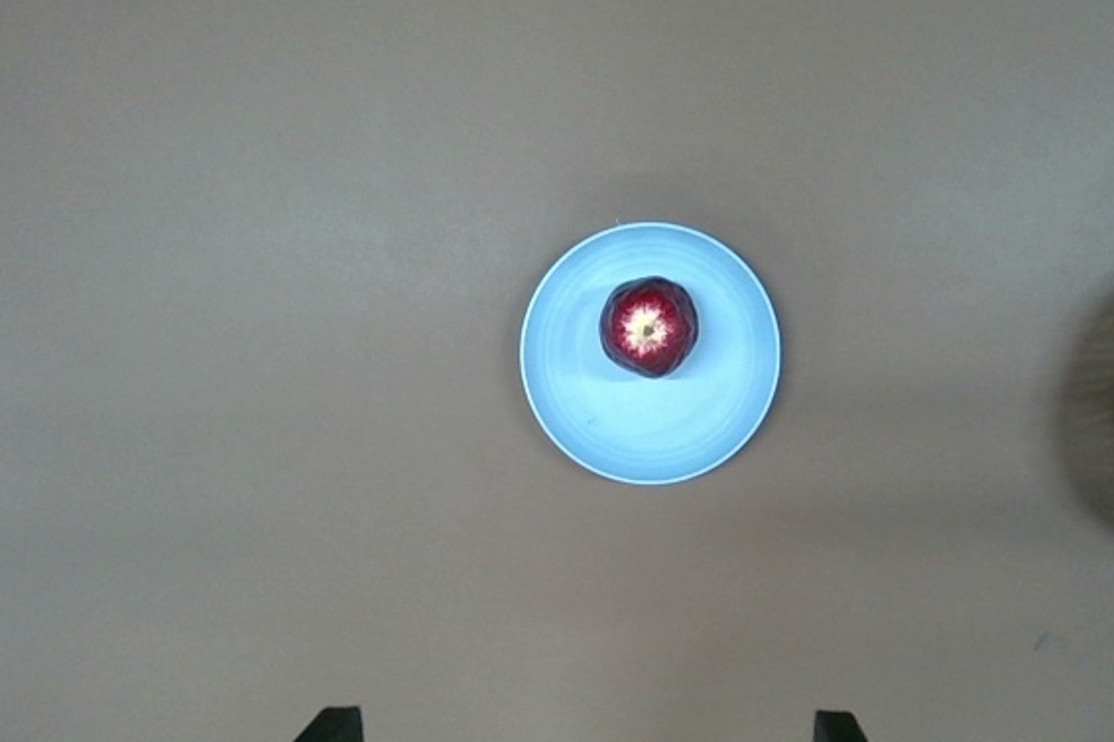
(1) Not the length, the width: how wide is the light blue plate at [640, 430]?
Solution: 201 mm
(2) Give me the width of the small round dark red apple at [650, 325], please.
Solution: 68 mm
